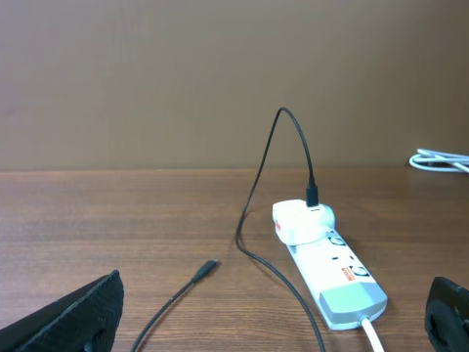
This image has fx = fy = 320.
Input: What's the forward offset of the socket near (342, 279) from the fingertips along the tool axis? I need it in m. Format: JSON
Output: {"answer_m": 0.176}
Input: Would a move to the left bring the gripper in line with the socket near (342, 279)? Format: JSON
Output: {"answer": false}
